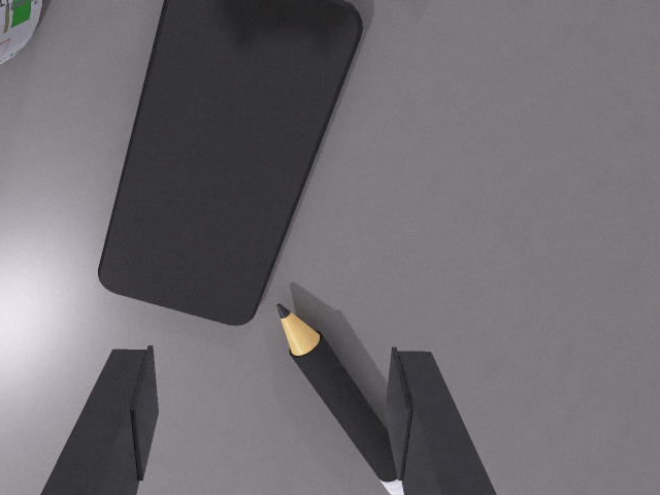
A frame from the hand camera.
- Depth of the point at (502, 139) from the viewer? Report lengths in m.
- Close to 0.283 metres.
- Estimate depth: the phone at (224, 150). Report lengths in m.
- Roughly 0.269 metres from the viewpoint.
- Tell me how far into the scene the marker at (341, 397) sits, measured from the camera. Report lengths in m.
- The camera is 0.320 metres from the marker at (341, 397).
- Which one is closer to the lens, the point at (383, 160) or the point at (185, 376), in this image?
- That would be the point at (383, 160).
- Tell me the depth offset from the point at (349, 378) to the point at (532, 487). Report lengths in m.
- Depth difference is 0.056 metres.
- Kindly provide the distance between the marker at (341, 397) and the point at (349, 378). Report lengths in m.
- They're about 0.009 metres apart.
- camera to the point at (320, 419) distance pls
Report lengths in m.
- The depth is 0.348 metres.
- Roughly how far is the phone at (224, 150) from the point at (320, 419) in the actual scene? Report lengths in m.
- Best guess: 0.154 metres.
